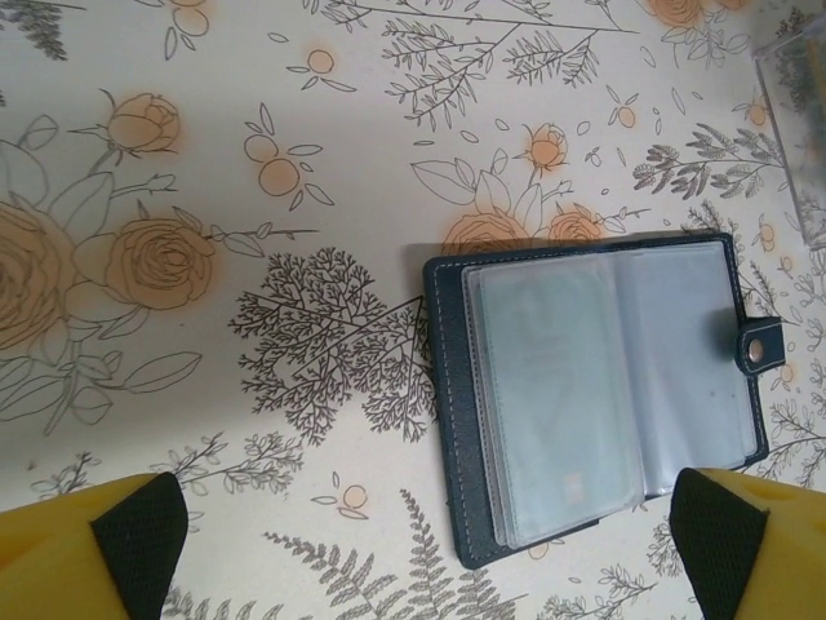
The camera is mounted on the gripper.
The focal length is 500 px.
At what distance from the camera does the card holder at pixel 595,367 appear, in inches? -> 7.3 inches.
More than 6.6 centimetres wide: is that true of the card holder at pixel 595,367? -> Yes.
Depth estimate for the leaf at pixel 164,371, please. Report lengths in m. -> 0.139 metres.
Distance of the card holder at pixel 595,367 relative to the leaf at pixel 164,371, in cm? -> 14.4 centimetres.
